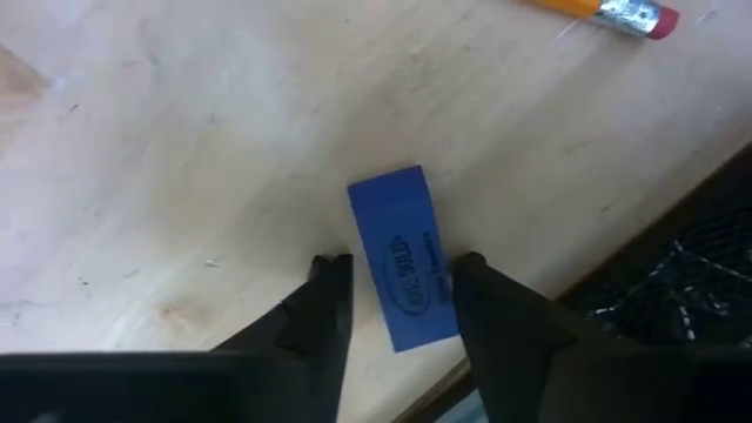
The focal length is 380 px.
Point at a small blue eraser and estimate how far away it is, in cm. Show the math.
Position in the image: (403, 264)
Opposite edges: (370, 270), (441, 248)
Apparent span = √((441 - 370)² + (270 - 248)²) = 74 px
Physical span ≈ 1.9 cm
Depth = focal length × physical span / apparent span = 380 × 1.9 / 74 = 9.8 cm
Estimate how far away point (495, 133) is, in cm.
9.6
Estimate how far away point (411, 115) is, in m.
0.09
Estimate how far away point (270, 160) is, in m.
0.09
